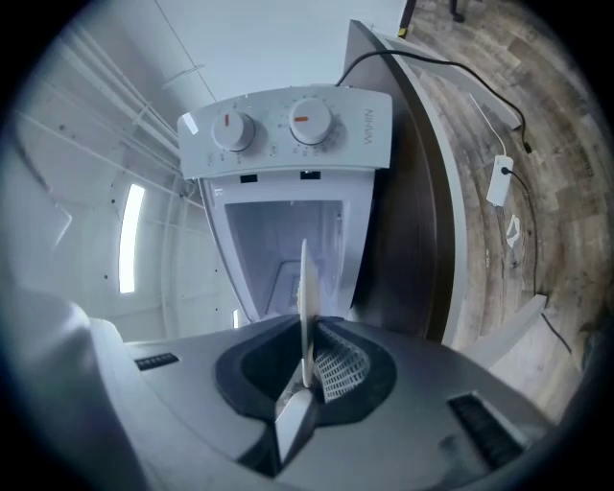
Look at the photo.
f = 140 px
* **farther one between the point at column 362, row 310 and the point at column 407, row 261:** the point at column 362, row 310
* **depth of the point at column 212, row 305:** 3177 millimetres
* **the point at column 197, row 235 distance from viewpoint:** 2757 millimetres
* **greater camera distance (the point at column 205, row 292, the point at column 427, row 160):** the point at column 205, row 292
* **depth of the point at column 266, row 175:** 171 millimetres
* **direct distance the point at column 266, row 175–the point at column 362, row 310:** 285 millimetres
* **direct distance the point at column 427, row 160–the point at column 212, row 305:** 4345 millimetres
* **distance from the point at column 197, row 235 to the point at column 205, row 292:** 1381 millimetres
